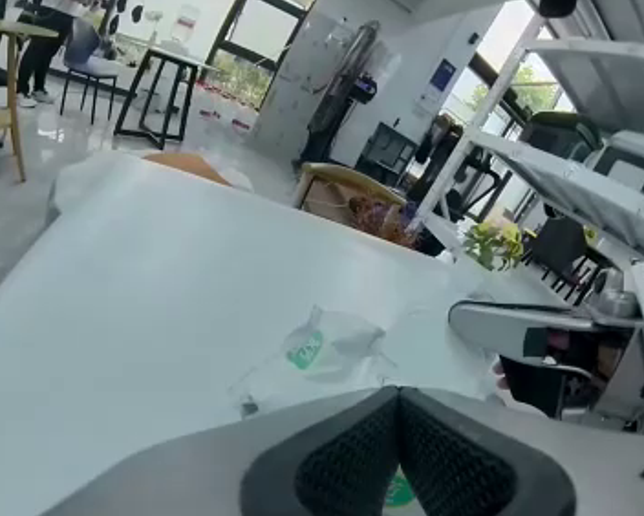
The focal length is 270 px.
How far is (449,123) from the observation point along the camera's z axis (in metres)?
3.80

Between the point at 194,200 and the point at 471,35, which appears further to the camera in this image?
the point at 471,35

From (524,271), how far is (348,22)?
341.6 centimetres

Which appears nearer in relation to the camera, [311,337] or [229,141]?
[311,337]

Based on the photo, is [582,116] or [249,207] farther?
[582,116]

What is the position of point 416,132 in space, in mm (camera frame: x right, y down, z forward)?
(1406, -1990, 3915)

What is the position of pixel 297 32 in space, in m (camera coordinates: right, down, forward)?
(-0.491, -3.090, 3.258)

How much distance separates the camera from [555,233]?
1534 millimetres

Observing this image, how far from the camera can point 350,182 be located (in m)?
0.84

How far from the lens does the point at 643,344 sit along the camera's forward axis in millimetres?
82

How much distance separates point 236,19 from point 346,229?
4312 mm

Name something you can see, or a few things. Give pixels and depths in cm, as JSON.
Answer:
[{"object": "pack", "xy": [315, 343], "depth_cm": 18.0}]

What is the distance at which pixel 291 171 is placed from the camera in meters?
3.14

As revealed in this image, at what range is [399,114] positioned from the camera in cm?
373.6

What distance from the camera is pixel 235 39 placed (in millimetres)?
3257

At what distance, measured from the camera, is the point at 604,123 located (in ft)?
2.43

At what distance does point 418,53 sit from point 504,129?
2.57 m

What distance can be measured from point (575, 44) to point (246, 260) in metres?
1.08
